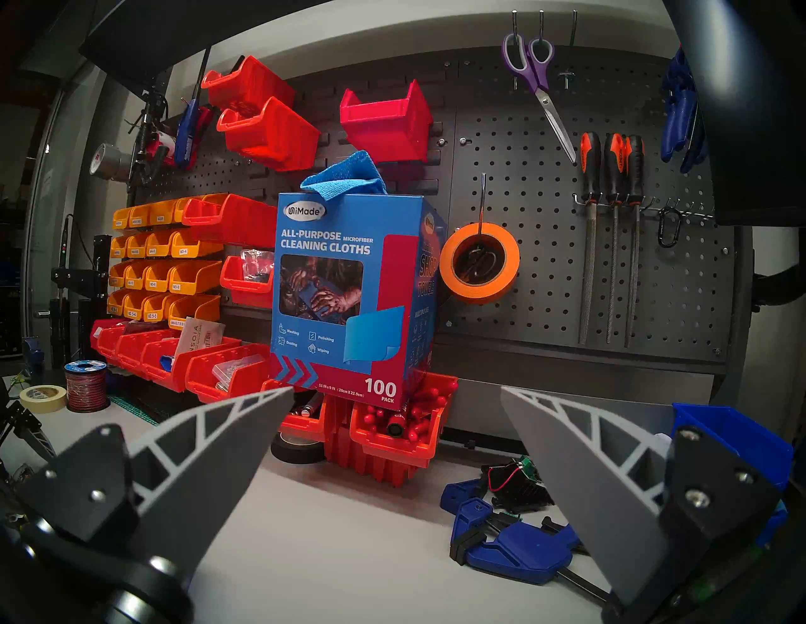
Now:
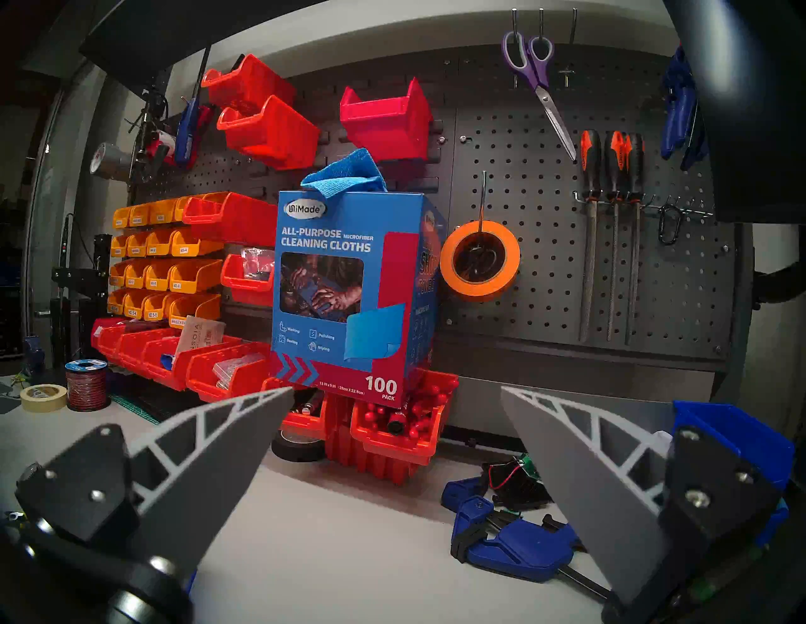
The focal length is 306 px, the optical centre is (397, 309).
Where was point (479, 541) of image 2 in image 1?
[478, 543]
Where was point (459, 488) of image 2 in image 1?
[458, 490]
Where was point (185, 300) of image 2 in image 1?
[185, 301]
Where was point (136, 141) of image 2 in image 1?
[136, 142]
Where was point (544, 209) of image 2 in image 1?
[544, 212]
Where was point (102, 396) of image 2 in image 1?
[101, 397]
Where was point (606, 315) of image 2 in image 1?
[606, 318]
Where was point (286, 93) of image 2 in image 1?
[285, 95]
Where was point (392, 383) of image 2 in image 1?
[391, 385]
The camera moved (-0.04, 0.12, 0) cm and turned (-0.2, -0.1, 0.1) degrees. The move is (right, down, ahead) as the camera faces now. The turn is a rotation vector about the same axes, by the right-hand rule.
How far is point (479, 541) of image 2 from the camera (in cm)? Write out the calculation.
Match in image 1: (478, 543)
Lens distortion: too large to triangulate
Estimated depth ~ 29.8 cm
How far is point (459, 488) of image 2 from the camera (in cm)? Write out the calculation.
Match in image 1: (458, 490)
Lens distortion: too large to triangulate
Estimated depth ~ 40.3 cm
